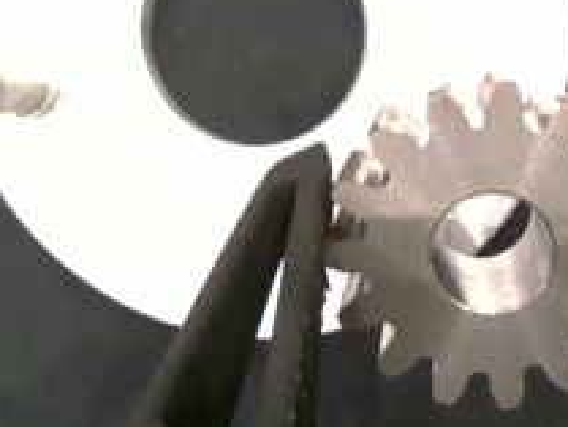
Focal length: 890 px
what is distance of the surface at (164, 289) to the camera
Around 209mm

the depth at the surface at (528, 6)?
Around 189mm

Depth estimate for the surface at (457, 357), please.
Around 111mm

How far from the camera would you say the surface at (406, 414) is?
Around 209mm

Depth estimate for the surface at (134, 28), please.
Around 206mm

Which one's nearer, the surface at (218, 199) or the surface at (207, 357)?
The surface at (207, 357)

